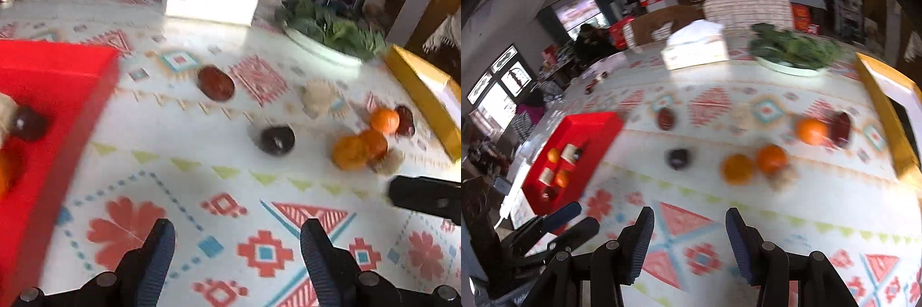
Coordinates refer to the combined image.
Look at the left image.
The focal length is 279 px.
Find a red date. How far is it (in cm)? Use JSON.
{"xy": [216, 82], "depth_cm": 24.9}
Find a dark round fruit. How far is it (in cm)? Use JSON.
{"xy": [30, 124], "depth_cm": 15.8}
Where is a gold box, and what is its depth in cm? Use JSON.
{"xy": [434, 110], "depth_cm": 37.7}
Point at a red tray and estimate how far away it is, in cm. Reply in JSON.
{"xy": [68, 60], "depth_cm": 22.1}
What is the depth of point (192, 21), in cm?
38.6
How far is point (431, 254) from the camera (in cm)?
20.4
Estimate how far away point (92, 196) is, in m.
0.164
